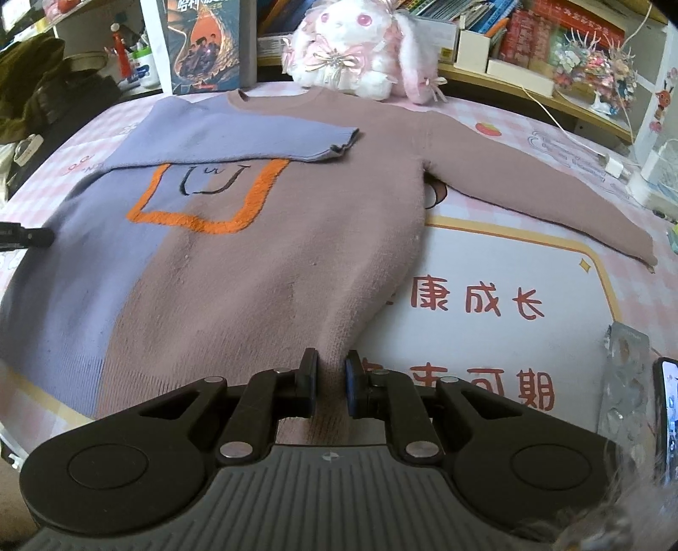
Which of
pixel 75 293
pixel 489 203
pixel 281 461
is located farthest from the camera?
pixel 489 203

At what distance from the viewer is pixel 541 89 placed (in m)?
0.366

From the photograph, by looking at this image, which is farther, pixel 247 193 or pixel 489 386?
pixel 247 193

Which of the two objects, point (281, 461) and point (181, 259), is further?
point (181, 259)

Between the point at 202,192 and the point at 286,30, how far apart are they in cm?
43.1

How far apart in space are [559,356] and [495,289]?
0.220ft

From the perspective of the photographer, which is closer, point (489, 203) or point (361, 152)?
point (489, 203)

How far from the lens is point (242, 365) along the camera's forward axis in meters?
0.145

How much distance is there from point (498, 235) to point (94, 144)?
58.8 cm

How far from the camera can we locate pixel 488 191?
254mm

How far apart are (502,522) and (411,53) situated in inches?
17.79

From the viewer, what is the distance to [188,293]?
19.3cm

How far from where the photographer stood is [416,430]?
64 millimetres

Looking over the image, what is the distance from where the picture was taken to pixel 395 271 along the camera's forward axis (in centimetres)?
19.9

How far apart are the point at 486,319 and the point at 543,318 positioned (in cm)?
4.8

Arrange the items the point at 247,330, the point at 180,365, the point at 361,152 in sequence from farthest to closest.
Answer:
the point at 361,152, the point at 247,330, the point at 180,365

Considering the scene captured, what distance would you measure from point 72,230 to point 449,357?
13.86 inches

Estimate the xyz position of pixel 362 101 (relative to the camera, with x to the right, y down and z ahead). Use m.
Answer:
(0.045, -0.233, 0.358)

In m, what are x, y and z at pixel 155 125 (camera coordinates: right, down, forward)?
(-0.230, -0.209, 0.339)

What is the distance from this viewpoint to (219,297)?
188 millimetres

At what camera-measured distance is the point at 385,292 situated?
0.625ft

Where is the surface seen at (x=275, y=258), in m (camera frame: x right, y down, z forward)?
(-0.035, -0.016, 0.206)

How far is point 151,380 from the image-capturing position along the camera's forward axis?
0.139m
